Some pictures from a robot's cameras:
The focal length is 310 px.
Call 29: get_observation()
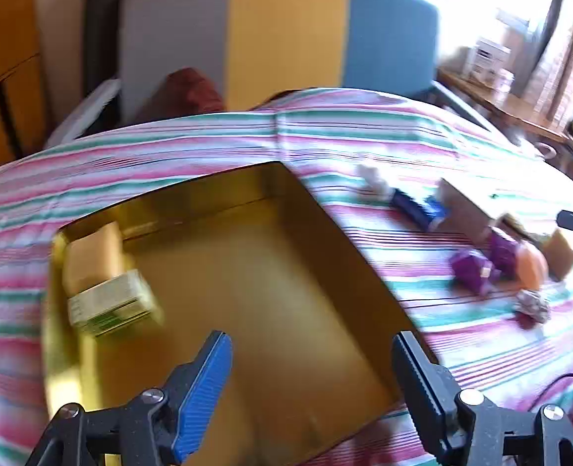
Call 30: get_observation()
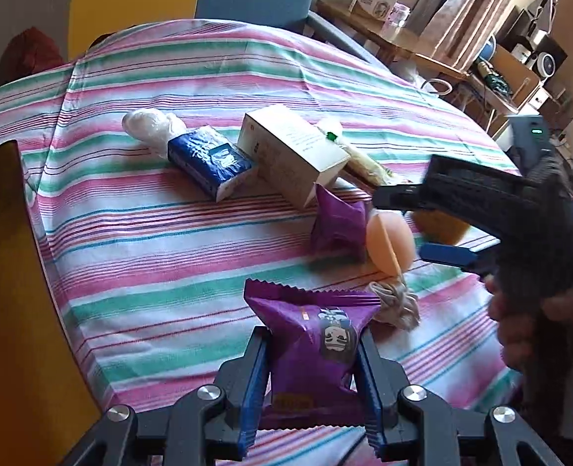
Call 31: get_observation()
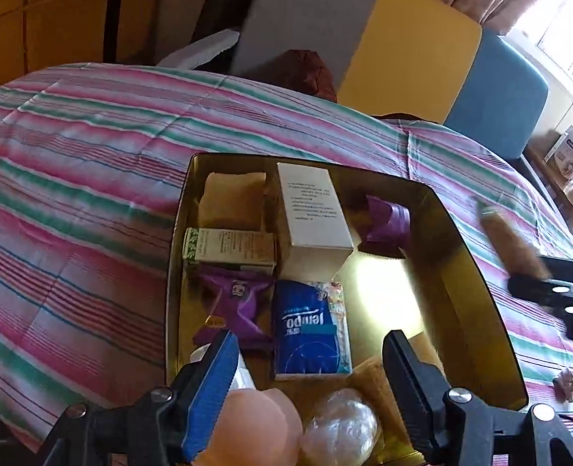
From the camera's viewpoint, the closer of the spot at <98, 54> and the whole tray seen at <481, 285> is the whole tray seen at <481, 285>.
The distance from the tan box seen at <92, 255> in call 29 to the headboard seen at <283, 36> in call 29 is 882 millimetres.
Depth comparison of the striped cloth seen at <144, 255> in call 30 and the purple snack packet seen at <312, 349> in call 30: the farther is the striped cloth.
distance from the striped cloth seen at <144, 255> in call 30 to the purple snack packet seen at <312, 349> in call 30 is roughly 163 millimetres
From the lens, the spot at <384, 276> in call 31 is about 296 millimetres away.
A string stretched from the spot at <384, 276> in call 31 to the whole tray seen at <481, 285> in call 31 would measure 100 millimetres.
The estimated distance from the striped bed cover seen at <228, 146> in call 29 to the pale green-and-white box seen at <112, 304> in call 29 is 312 millimetres.
